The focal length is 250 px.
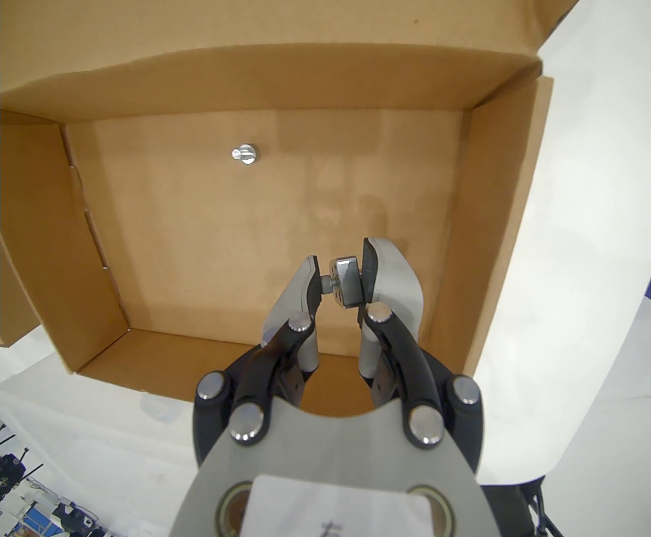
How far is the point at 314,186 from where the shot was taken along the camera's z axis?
0.564 ft

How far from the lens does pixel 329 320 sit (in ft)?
0.697

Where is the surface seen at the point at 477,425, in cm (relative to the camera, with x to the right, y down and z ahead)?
(3.7, 4.4, 6.1)

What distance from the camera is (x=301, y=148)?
16.3 cm

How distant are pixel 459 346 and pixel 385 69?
15.5cm

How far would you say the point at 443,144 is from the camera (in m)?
0.153

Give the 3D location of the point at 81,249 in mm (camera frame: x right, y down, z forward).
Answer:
(-218, -5, 194)

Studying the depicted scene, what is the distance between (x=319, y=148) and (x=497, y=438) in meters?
0.341

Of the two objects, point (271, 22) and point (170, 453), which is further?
point (170, 453)

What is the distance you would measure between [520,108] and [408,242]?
0.320 feet

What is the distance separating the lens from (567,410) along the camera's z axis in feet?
0.748

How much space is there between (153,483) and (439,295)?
16.40 inches

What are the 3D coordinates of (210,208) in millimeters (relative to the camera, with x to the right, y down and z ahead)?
(-95, -37, 187)

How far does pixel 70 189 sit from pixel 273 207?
0.573 ft

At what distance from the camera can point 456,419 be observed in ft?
0.204

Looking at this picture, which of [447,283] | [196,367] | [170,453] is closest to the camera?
[447,283]

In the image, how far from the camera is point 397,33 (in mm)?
86

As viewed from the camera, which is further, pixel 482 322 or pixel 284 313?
pixel 482 322

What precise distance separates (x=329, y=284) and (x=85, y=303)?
0.234 m

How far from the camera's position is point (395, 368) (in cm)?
7.2

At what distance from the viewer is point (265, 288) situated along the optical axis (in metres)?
0.208

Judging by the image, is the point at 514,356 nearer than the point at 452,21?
No

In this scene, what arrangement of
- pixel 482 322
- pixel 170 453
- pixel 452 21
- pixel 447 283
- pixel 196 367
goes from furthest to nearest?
pixel 170 453 > pixel 196 367 > pixel 447 283 > pixel 482 322 > pixel 452 21
